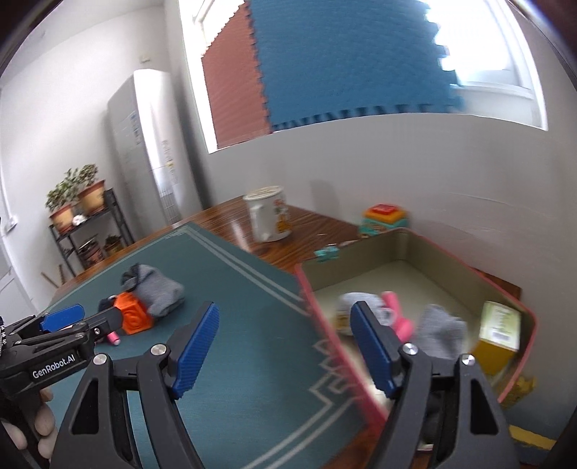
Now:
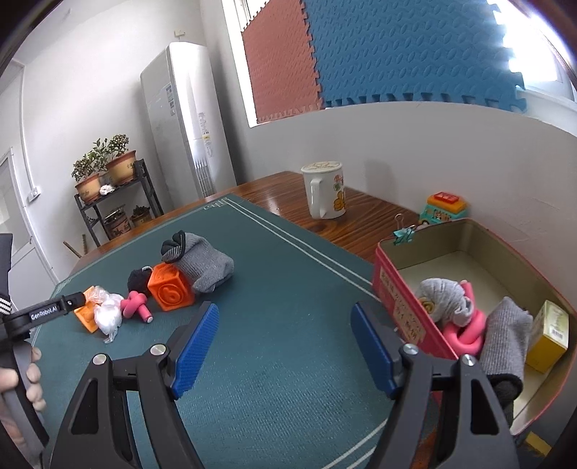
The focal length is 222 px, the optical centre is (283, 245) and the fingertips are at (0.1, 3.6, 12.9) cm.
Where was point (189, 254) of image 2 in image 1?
[143, 283]
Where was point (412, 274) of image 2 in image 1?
[343, 288]
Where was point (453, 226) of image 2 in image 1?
[385, 237]
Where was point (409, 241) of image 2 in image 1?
[335, 258]
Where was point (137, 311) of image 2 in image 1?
[107, 335]
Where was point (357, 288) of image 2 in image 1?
[289, 307]
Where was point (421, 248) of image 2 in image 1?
[351, 263]
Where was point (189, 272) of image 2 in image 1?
[144, 300]
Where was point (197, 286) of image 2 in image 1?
[151, 312]
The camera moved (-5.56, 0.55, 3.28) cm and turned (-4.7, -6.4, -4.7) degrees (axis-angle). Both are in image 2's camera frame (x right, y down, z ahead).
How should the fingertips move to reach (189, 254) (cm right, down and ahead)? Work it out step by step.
Match in image 1: (143, 283)
Lens distortion: too large to triangulate
Estimated depth ~ 26.8 cm
Right of the camera ~ -12.1 cm
Down from the camera ~ 1.2 cm
Offset = (right, down, depth) - fingertips = (-12.1, 1.2, 26.8) - (0.1, 3.6, 12.9) = (-12.2, -2.4, 13.9) cm
If I closed now, would that point be between the fingertips? no
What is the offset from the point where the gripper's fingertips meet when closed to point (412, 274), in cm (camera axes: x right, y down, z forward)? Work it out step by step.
Match in image 1: (343, 288)
Lens distortion: too large to triangulate
Estimated depth ~ 24.6 cm
Right of the camera ~ 16.5 cm
Down from the camera ~ 3.6 cm
Offset = (right, down, depth) - fingertips = (16.5, 3.6, 24.6) - (0.1, 3.6, 12.9) = (16.4, 0.0, 11.7) cm
If I closed now, would that point be between the fingertips? no
